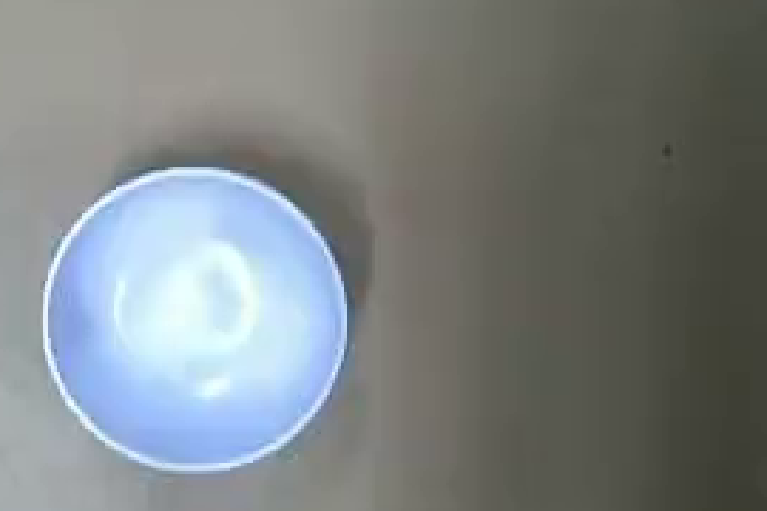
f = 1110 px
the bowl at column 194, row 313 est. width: 5 inches
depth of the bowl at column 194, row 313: 20 inches
